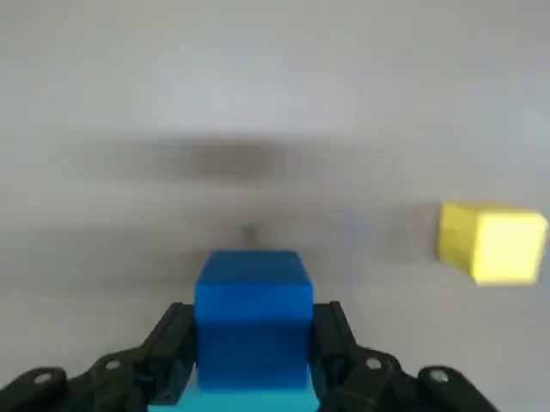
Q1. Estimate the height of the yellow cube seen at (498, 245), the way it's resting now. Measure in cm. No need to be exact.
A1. approx. 5 centimetres

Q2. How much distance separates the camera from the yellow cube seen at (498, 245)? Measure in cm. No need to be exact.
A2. approx. 23 centimetres

